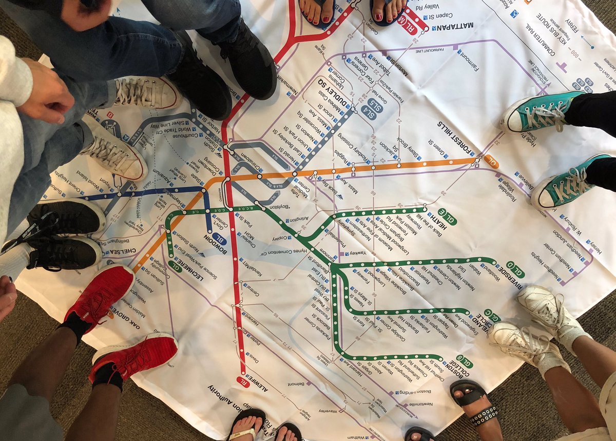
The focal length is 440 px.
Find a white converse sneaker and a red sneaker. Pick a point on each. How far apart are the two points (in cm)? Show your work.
White converse sneaker: at (526, 346), depth ≈ 127.3 cm
Red sneaker: at (136, 355), depth ≈ 131.5 cm
Offset in the image plane ≈ 113.9 cm
Depth offset = 131.5 - 127.3 = 4.2 cm
Total distance = √(offset in the image plane² + depth offset²) = √(113.9² + 4.2²) = 114.0 cm
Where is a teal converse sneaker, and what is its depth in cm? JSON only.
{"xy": [538, 113], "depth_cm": 121.5}
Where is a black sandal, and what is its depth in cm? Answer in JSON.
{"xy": [472, 399], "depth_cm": 130.8}
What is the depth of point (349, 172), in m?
1.306
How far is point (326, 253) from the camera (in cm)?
133.2
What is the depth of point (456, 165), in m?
1.291
